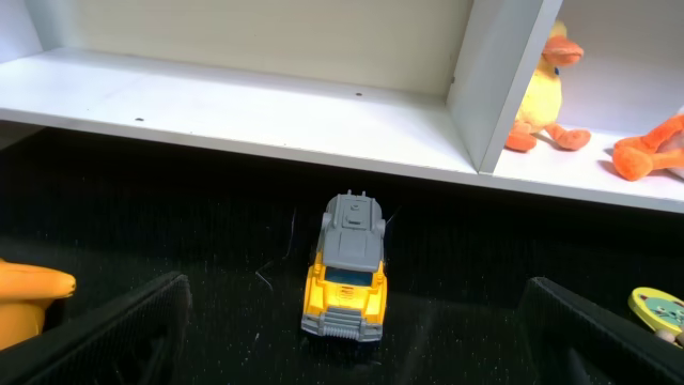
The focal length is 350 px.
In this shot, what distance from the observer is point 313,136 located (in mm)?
318

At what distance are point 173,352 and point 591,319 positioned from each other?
0.099 metres

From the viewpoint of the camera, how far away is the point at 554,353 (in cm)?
8.3

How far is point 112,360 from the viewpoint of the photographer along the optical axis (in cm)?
6.9

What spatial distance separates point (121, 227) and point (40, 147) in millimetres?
213

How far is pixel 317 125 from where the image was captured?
0.337 meters

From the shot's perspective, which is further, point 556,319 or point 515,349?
point 515,349

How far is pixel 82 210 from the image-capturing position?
1.150 ft

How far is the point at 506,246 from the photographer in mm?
373

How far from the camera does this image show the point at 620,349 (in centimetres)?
6.0

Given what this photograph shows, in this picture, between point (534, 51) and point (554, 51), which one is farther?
point (554, 51)

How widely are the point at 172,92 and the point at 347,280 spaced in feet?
0.923

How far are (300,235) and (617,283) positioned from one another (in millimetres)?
320

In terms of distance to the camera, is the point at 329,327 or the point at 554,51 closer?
the point at 329,327

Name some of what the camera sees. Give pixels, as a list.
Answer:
- yellow rubber duck (31, 297)

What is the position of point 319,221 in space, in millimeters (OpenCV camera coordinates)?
(-17, 31, 373)

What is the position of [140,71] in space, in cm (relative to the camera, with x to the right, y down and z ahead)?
(-23.6, -14.9, 41.8)

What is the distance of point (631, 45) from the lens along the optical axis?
1.171 feet
